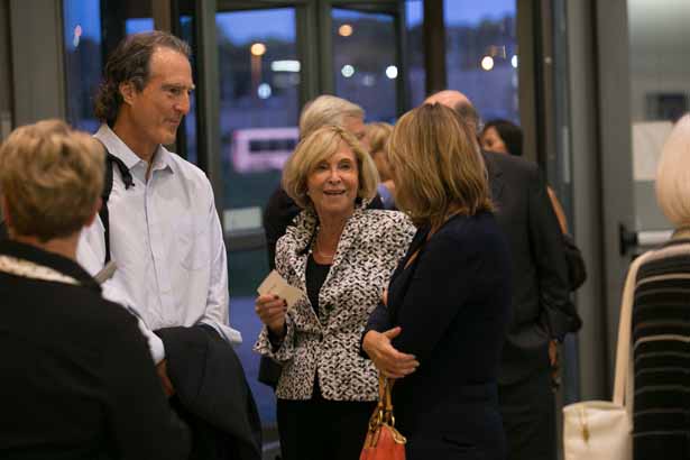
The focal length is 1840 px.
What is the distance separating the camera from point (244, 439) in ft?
15.4

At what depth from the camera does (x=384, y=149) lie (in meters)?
9.41

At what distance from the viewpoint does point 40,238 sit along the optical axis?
3.28 meters

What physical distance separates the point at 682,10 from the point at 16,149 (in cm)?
779

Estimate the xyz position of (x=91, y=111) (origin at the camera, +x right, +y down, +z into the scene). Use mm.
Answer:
(-1020, -476, 7420)

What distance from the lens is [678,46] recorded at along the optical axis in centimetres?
1056

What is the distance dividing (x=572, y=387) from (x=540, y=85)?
66.4 inches

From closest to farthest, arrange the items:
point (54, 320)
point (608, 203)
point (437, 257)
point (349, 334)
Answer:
point (54, 320), point (437, 257), point (349, 334), point (608, 203)

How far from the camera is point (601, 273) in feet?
33.9

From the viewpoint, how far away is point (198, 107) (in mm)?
8256

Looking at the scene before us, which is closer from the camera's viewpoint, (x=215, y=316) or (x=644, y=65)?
(x=215, y=316)

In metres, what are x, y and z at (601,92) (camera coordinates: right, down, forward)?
(1.45, -0.77, 10.38)

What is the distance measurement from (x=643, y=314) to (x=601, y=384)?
5.51 m

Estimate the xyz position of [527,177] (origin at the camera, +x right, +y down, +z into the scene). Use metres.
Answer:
(0.71, -0.20, 7.16)

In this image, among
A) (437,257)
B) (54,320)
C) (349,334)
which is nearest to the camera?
(54,320)

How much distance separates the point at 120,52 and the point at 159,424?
199 cm

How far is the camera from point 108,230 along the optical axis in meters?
4.71

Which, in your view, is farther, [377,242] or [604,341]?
[604,341]

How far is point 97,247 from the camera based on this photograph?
4623 millimetres

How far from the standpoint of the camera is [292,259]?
241 inches

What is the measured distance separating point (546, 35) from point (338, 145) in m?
4.10

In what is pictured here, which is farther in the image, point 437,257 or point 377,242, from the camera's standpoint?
point 377,242

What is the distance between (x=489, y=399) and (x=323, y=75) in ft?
21.6
